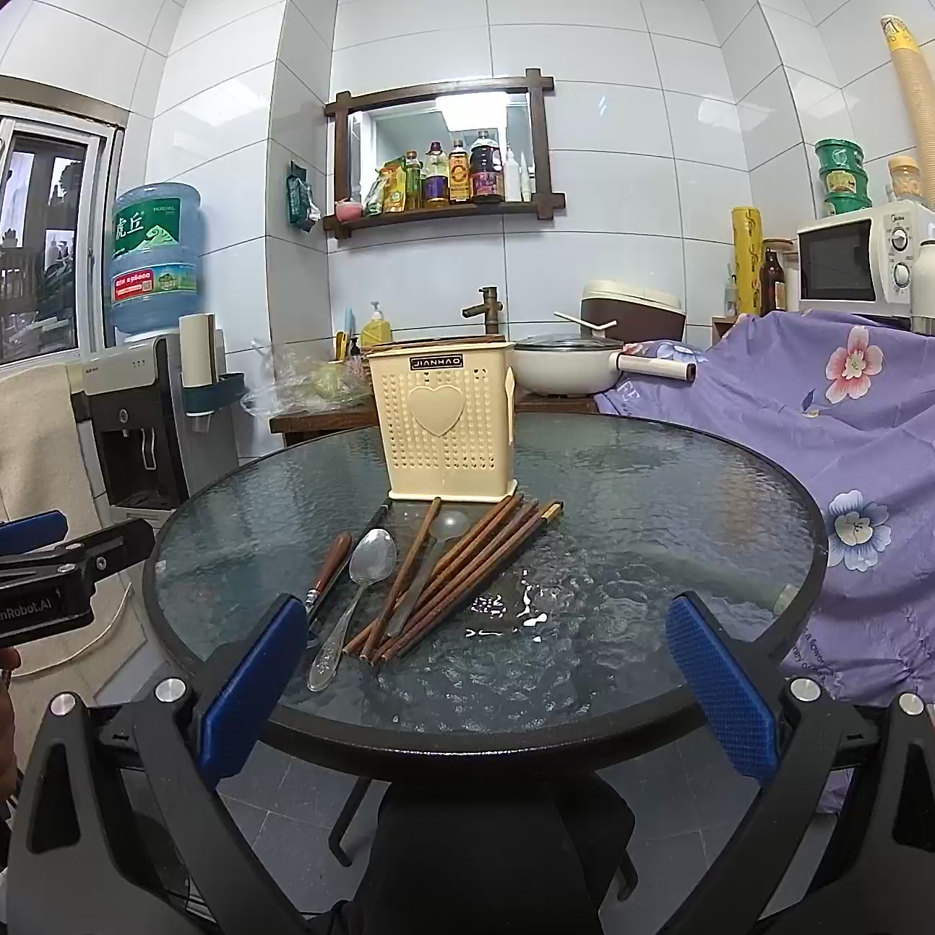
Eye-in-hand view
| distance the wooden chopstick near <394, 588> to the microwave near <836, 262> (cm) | 112.4 |
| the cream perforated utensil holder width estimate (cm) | 13.4 |
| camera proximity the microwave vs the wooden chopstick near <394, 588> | wooden chopstick |
